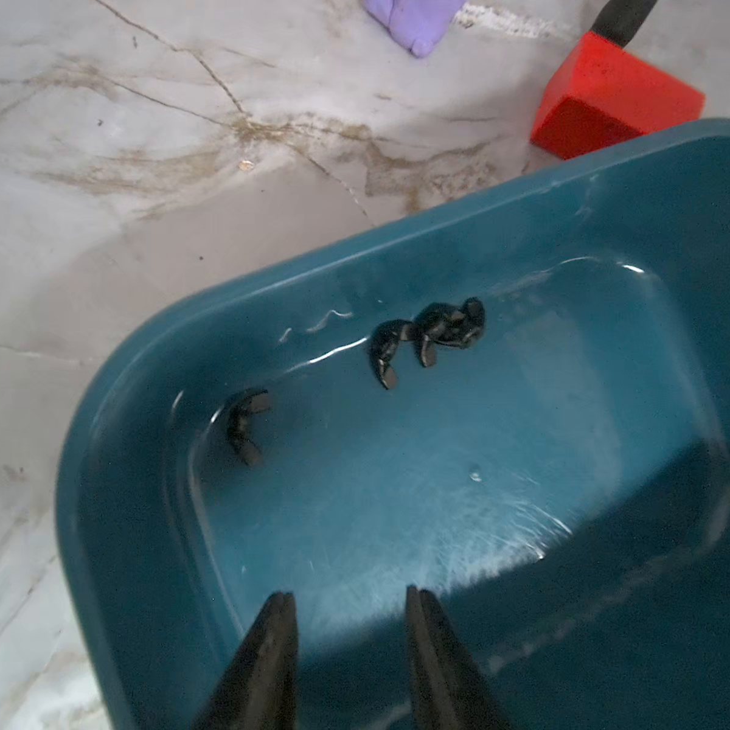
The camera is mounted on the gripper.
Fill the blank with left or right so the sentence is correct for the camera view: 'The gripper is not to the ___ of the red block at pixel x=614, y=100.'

right

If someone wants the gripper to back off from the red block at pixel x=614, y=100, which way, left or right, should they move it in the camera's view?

left

